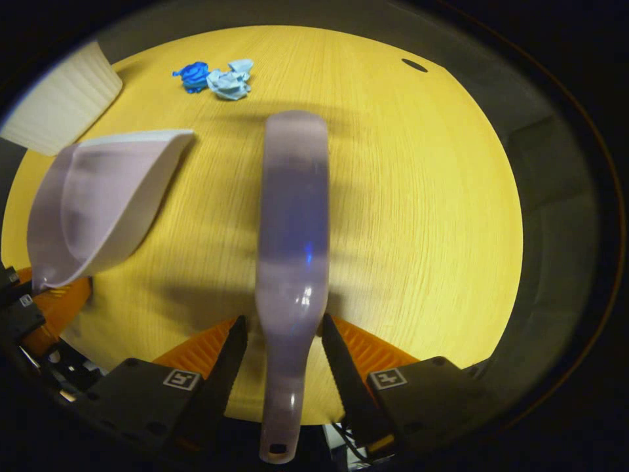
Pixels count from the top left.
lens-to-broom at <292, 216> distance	107 mm.
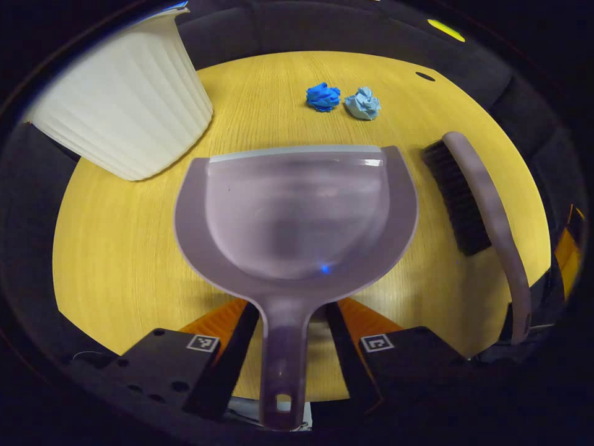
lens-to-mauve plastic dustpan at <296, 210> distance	170 mm.
